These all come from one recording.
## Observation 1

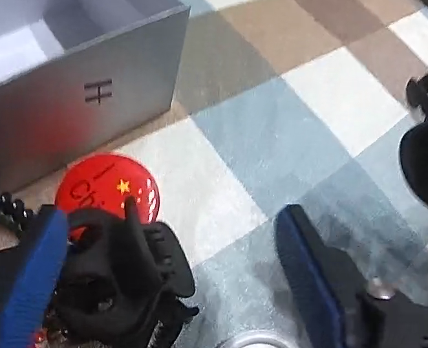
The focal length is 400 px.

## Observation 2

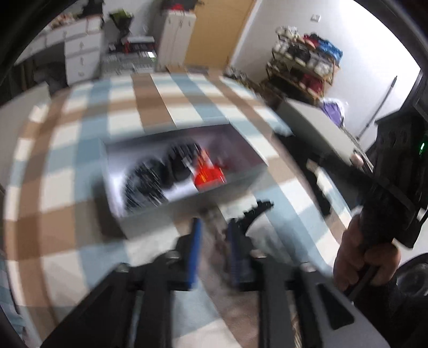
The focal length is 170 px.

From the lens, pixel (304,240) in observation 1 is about 101 mm away.
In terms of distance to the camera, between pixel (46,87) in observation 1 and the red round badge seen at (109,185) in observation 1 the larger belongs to the red round badge seen at (109,185) in observation 1.
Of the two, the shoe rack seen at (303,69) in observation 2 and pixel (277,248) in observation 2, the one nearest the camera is pixel (277,248) in observation 2.
